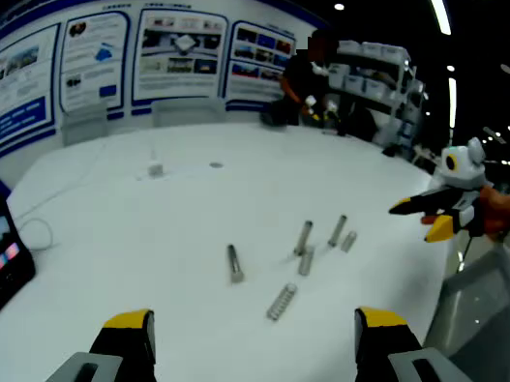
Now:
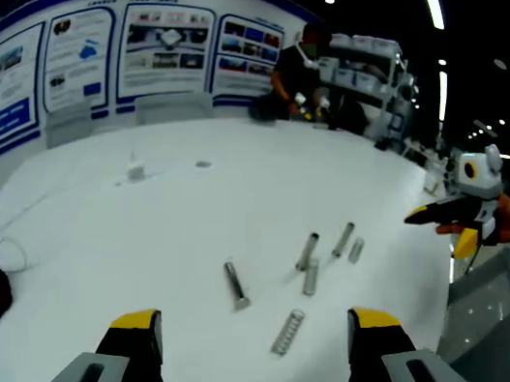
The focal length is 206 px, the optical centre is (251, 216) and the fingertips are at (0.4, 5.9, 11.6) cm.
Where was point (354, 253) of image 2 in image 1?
[347, 243]
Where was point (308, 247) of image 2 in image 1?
[303, 233]
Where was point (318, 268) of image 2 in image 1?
[314, 254]
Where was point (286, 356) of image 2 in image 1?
[280, 323]
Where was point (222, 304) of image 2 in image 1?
[223, 278]
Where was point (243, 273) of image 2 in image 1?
[242, 255]
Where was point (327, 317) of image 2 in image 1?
[319, 294]
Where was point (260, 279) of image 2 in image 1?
[259, 260]
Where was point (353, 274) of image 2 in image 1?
[346, 261]
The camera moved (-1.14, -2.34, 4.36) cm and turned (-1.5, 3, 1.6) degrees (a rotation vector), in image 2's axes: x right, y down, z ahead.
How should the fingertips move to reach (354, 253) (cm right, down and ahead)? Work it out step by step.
Match in image 1: (347, 243)
Lens distortion: too large to triangulate
Depth ≈ 28.4 cm
Right of the camera ≈ 15.8 cm
Down from the camera ≈ 5.7 cm
Offset = (right, down, depth) − fingertips = (15.8, 5.7, 28.4) − (0.4, 5.9, 11.6) = (15.4, -0.2, 16.8) cm
Is that point where the fingertips would close? no
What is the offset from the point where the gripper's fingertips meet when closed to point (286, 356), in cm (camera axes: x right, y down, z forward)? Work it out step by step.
Match in image 1: (280, 323)
Lens distortion: too large to triangulate
Depth ≈ 16.4 cm
Right of the camera ≈ 3.4 cm
Down from the camera ≈ 13.5 cm
Offset = (right, down, depth) − fingertips = (3.4, 13.5, 16.4) − (0.4, 5.9, 11.6) = (3.0, 7.6, 4.8) cm
Is that point where the fingertips would close? no
